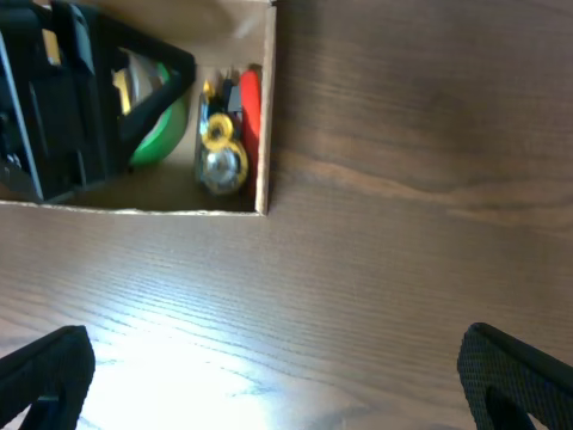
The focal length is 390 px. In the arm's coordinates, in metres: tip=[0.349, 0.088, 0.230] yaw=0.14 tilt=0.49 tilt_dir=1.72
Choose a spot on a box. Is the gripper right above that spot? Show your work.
Box: at (220, 29)
Spot straight below the gripper: (274, 271)
Offset right in the picture ~ -0.041 m
Offset up in the picture ~ 0.179 m
Picture right, in the arm's axes = (cos(yaw), sin(yaw)) = (cos(0.14), sin(0.14)) = (0.990, 0.140)
Picture up, in the arm's axes = (-sin(yaw), cos(yaw)) = (-0.140, 0.990)
Move = offset right * picture right + offset up * picture up = -0.041 * (0.990, 0.140) + 0.179 * (-0.140, 0.990) = (-0.066, 0.171) m
Goal = tip + move = (0.349, 0.088) + (-0.066, 0.171) = (0.283, 0.259) m
Length of the move = sqrt((-0.066)**2 + 0.171**2) = 0.183 m
Lined up (within 0.02 m)? 0.183 >= 0.02, so no
